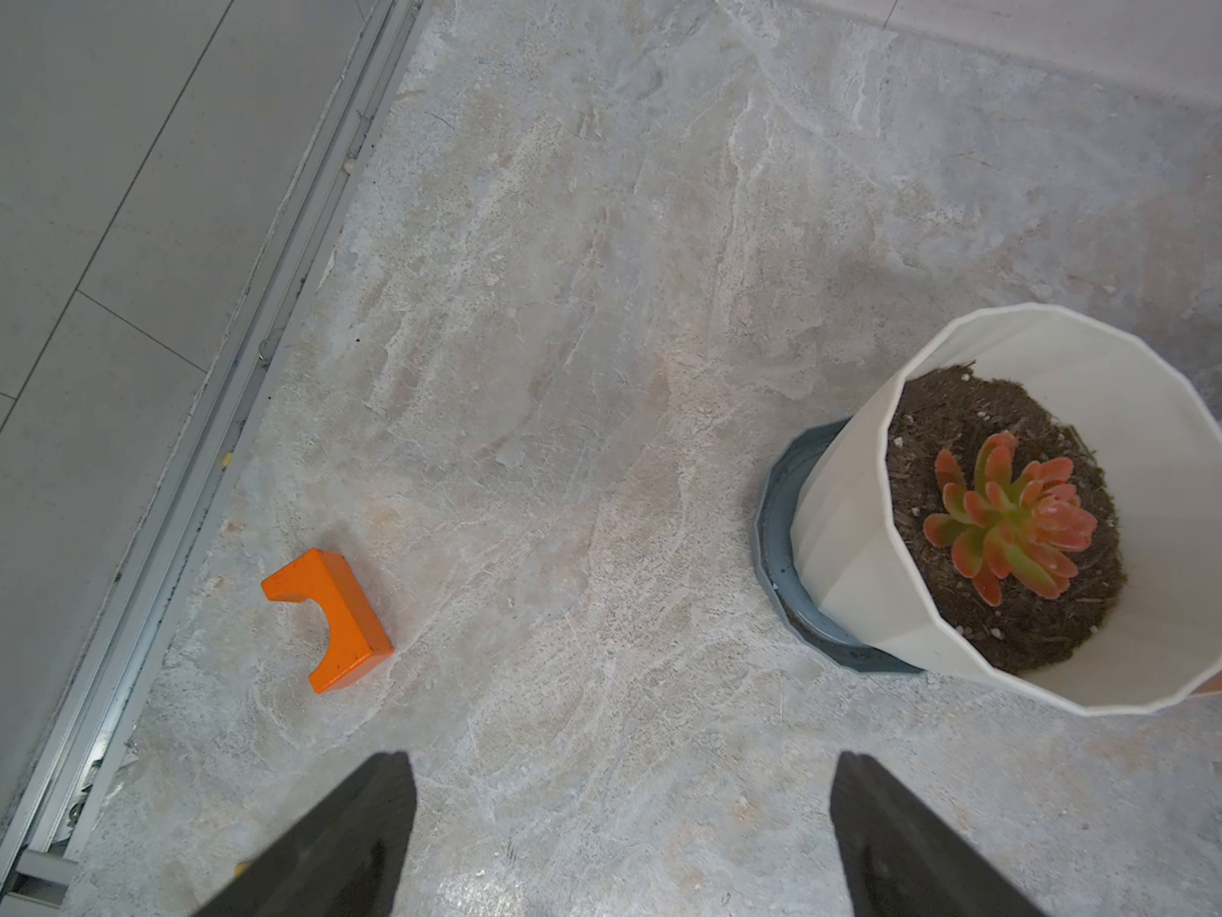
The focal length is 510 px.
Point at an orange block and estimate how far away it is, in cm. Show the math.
Location: (317, 578)
Edge pixels: (296, 559), (358, 678)
Size in the image = √((358 - 296)² + (678 - 559)²) = 134 px
Physical size ≈ 6.4 cm
Depth = focal length × physical size / size in the image = 510 × 6.4 / 134 = 24.4 cm
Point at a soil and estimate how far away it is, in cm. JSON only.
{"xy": [958, 409], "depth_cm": 23.0}
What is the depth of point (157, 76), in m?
0.271
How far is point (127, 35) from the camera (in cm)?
25.5
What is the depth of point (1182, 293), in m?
0.360
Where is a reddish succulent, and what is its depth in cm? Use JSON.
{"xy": [1009, 526], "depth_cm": 20.3}
